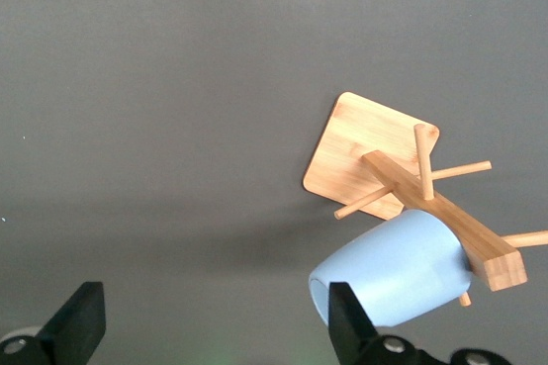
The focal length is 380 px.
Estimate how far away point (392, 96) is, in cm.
56.0
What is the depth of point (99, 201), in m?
0.626
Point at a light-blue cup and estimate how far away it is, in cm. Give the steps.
Position in the image: (406, 266)
Opposite edges: (318, 311), (457, 241)
Apparent size = sqrt((457 - 318)^2 + (311 - 241)^2) = 156 px
Physical size ≈ 11.9 cm
Depth = focal length * physical size / apparent size = 380 * 11.9 / 156 = 29.0 cm
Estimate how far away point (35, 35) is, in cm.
57.7
